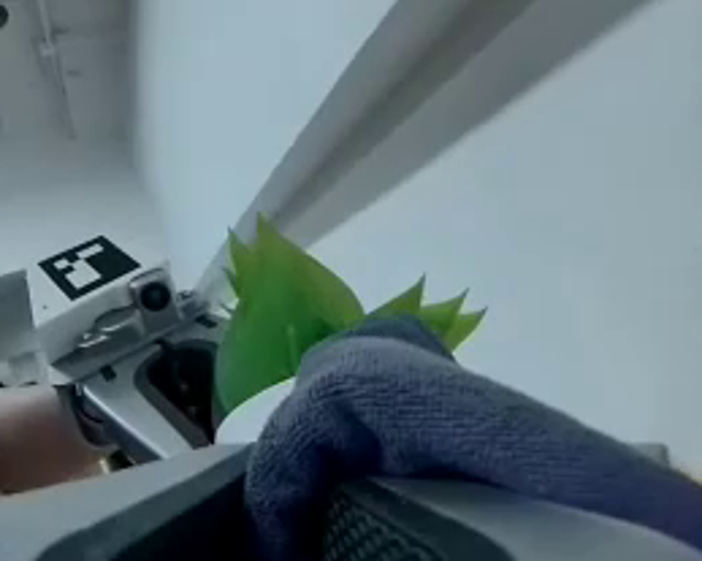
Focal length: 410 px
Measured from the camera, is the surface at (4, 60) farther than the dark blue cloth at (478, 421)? yes
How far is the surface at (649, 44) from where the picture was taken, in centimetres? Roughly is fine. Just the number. 38
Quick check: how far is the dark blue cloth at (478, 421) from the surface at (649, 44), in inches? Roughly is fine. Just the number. 21
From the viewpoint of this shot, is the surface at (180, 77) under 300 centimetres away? yes
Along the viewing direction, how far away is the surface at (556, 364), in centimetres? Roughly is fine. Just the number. 65
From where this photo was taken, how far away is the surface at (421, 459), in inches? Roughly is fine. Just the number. 4
